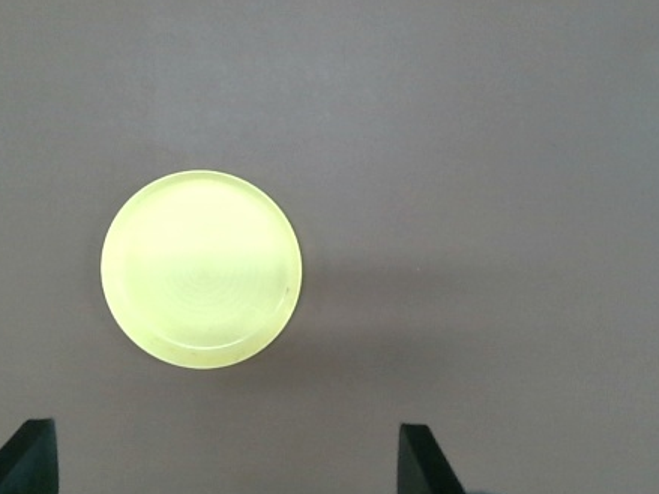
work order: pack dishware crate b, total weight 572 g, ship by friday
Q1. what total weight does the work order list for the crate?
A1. it lists a total weight of 572 g.

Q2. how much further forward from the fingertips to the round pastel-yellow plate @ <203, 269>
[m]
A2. 0.388 meters.

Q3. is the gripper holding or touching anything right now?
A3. no, its fingers are open with nothing between them.

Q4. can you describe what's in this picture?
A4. a round, pale yellow-green plate sits left of center on a plain grey surface. two dark gripper fingertips poke in at the bottom edge, and a soft shadow falls across the surface to the right of the plate.

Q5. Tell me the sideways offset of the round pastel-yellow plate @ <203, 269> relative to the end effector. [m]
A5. 0.050 meters left.

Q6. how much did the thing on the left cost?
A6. can't tell from a photo

